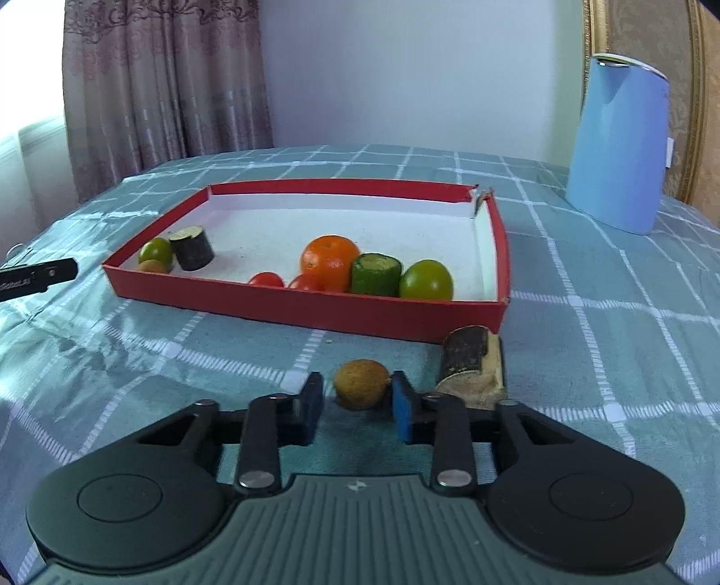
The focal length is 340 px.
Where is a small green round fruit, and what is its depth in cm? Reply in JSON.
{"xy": [428, 281], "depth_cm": 19.5}
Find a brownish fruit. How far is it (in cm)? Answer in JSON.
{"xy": [361, 382], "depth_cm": 13.6}
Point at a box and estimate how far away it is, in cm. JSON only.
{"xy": [258, 226], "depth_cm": 33.0}
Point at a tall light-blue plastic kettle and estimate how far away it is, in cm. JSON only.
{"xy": [616, 177], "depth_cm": 30.8}
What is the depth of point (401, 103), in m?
1.015
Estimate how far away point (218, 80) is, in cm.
104.5
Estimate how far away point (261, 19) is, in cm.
101.0
